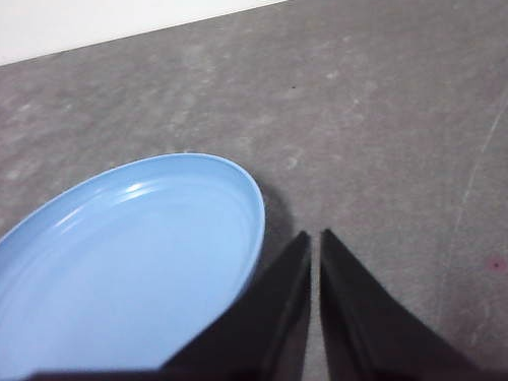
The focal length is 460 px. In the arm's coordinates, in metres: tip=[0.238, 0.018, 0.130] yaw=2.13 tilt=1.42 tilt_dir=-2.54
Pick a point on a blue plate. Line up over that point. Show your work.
Blue plate: at (123, 264)
Going straight down, the gripper lands: below the image
Gap right in the image ≈ -0.162 m
Gap up in the image ≈ 0.130 m
Image right, in the arm's axes = (cos(yaw), sin(yaw)) = (cos(2.13), sin(2.13)) = (-0.531, 0.848)
Image up, in the arm's axes = (-sin(yaw), cos(yaw)) = (-0.848, -0.531)
Move = gap right * image right + gap up * image up = -0.162 * (-0.531, 0.848) + 0.130 * (-0.848, -0.531) = (-0.024, -0.206) m
New position = tip + move = (0.238, 0.018) + (-0.024, -0.206) = (0.214, -0.188) m
Length of the move = sqrt((-0.024)^2 + (-0.206)^2) = 0.207 m
Lined up before moving (within 0.02 m)? 0.207 >= 0.02, so no
